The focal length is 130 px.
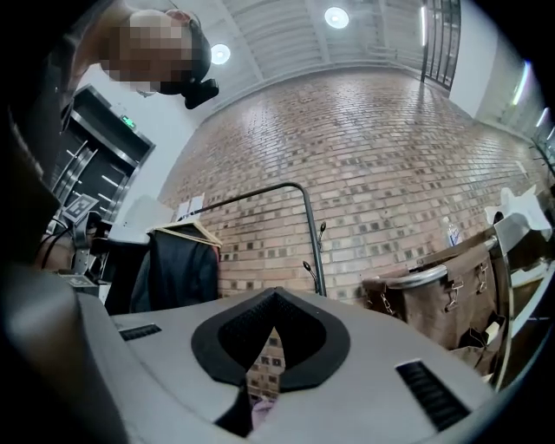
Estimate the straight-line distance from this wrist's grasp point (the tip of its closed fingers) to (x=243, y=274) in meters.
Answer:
0.747

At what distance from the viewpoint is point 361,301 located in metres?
0.508

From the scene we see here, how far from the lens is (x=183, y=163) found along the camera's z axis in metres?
1.960

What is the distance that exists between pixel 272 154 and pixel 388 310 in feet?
4.163

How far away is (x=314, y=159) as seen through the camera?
3.085 ft

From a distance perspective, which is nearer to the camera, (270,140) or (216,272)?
(216,272)

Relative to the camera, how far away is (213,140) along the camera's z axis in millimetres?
1849

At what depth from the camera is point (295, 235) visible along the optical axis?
2.482 ft

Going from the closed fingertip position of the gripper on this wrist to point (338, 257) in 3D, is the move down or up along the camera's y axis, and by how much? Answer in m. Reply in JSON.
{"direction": "down", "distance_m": 0.133}

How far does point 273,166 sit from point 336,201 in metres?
0.601

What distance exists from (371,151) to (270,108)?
171.7cm

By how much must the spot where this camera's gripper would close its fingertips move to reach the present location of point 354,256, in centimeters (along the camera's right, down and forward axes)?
(39.7, 12.7, 49.7)

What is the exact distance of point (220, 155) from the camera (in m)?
1.489

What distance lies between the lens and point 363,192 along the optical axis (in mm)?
712

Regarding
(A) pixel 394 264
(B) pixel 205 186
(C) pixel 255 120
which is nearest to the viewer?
(A) pixel 394 264

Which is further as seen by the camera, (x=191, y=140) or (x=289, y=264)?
(x=191, y=140)

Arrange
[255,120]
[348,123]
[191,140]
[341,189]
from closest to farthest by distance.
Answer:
1. [341,189]
2. [348,123]
3. [255,120]
4. [191,140]

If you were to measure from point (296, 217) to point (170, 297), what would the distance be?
0.865 meters

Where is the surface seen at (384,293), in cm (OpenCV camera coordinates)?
(28.2, 19.2, 26.4)

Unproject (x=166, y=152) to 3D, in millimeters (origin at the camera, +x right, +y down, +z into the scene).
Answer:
(-2414, -1501, 2149)

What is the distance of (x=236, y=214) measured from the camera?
977mm

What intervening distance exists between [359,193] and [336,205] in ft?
0.564

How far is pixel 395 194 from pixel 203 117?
16.055ft

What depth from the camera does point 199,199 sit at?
1.254m

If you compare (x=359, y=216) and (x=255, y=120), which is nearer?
(x=359, y=216)

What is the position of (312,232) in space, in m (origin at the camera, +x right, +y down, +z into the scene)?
(0.134, 0.046, 0.495)

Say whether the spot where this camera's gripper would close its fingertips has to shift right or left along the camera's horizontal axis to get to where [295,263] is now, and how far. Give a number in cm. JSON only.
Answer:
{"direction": "right", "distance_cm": 10.2}
